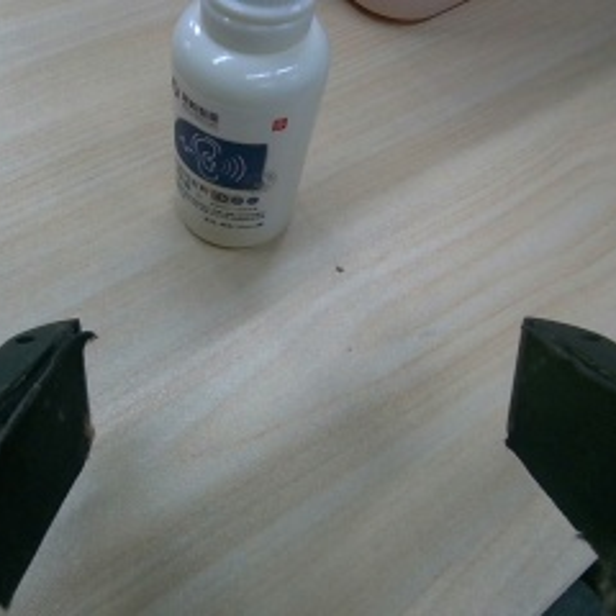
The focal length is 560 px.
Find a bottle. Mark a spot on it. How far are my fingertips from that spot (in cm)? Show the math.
Where the fingertips would meet: at (304, 345), depth ≈ 11.4 cm
Bottle: at (250, 44), depth ≈ 9.9 cm
Ahead = object depth - fingertip depth = 9.9 - 11.4 = -1.5 cm
Right of the fingertips ≈ -1.1 cm
Down from the fingertips ≈ -5.4 cm
Total distance = √(ahead² + right² + down²) = √((-1.5)² + (-1.1)² + (-5.4)²) = 5.7 cm
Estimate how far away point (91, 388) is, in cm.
12.2
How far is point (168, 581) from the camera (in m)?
0.107
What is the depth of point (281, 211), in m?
0.134
